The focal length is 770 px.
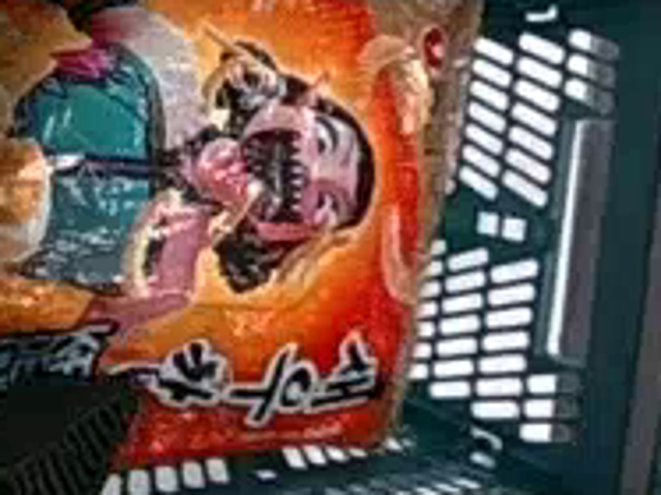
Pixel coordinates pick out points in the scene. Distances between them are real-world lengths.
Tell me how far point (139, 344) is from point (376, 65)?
0.115m

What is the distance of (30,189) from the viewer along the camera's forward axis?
0.660 ft

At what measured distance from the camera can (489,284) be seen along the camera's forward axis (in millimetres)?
337

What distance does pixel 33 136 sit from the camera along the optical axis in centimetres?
19.9

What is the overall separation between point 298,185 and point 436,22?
0.080m

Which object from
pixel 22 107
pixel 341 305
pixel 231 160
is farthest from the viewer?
pixel 341 305

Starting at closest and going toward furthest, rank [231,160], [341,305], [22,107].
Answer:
[22,107], [231,160], [341,305]

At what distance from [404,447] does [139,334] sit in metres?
0.137

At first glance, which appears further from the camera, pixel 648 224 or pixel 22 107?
pixel 648 224

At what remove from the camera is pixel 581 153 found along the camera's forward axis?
30.8cm

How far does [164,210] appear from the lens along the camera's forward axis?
0.222 m

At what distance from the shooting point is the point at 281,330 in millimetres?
258

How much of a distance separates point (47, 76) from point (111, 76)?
0.016 meters

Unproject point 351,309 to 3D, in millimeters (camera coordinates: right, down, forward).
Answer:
(8, 21, 268)

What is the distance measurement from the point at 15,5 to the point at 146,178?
54 mm

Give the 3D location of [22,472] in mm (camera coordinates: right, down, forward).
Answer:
(-57, 41, 154)

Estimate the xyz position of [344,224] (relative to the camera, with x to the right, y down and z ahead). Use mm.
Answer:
(6, -8, 257)

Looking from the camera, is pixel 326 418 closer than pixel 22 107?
No

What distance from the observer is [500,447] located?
0.317m

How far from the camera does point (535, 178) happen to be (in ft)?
1.064

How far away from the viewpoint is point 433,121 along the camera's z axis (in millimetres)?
268

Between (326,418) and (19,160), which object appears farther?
(326,418)

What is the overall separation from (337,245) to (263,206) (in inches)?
1.24
